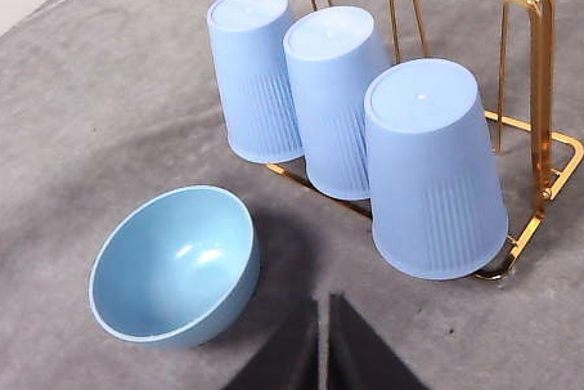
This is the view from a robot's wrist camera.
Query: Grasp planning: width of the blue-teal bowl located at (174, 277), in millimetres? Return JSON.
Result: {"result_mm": 116}
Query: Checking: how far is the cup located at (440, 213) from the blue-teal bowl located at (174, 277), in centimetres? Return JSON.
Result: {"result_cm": 22.7}
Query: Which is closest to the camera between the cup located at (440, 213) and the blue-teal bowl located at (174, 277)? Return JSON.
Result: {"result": "cup"}
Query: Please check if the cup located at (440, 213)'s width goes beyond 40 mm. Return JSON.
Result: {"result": true}
